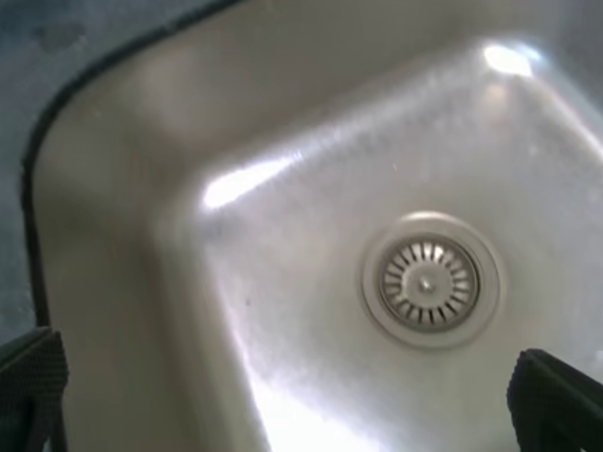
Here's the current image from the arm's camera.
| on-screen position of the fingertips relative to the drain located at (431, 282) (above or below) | Below |
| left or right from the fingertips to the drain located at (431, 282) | Right |
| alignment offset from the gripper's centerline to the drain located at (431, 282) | Right by 11.4 cm, then down by 16.0 cm |
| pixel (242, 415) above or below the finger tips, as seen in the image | Below |
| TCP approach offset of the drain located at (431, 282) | 23.4 cm |
